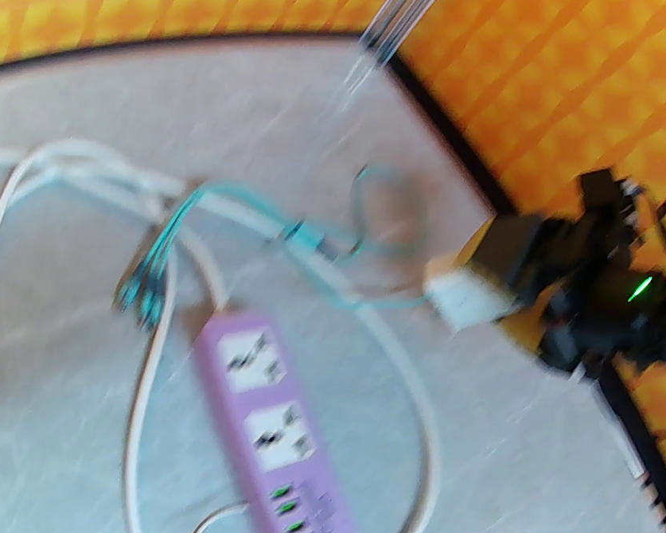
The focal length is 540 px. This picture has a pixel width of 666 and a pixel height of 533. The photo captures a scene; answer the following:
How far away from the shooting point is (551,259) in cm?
29.7

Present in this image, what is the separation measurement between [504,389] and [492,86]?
35.9 centimetres

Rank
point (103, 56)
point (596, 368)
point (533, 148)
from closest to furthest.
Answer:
point (596, 368) < point (103, 56) < point (533, 148)

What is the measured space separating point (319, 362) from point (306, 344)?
0.015m

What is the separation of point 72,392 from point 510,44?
22.02 inches

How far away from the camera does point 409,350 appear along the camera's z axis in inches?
16.40

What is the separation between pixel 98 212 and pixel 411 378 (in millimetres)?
265

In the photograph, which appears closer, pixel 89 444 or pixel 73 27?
pixel 89 444

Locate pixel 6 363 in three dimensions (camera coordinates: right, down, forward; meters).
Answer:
(-0.200, 0.054, 0.275)

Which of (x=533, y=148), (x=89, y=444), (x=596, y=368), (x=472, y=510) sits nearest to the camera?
(x=89, y=444)

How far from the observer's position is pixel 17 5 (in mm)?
347

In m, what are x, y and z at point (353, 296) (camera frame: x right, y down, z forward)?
(0.016, 0.023, 0.412)

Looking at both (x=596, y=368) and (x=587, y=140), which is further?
(x=587, y=140)

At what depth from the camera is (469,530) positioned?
1.167 ft

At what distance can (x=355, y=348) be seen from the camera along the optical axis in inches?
15.54

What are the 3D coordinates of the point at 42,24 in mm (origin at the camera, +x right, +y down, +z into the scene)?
(-261, -223, 384)

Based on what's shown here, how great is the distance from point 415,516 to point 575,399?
233mm

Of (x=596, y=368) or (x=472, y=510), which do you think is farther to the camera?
(x=472, y=510)

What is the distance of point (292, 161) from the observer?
1.527 ft

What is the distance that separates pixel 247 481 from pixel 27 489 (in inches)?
5.24

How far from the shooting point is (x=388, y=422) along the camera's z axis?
0.374 metres

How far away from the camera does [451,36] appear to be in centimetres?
61.2

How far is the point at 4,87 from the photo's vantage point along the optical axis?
36.9 centimetres
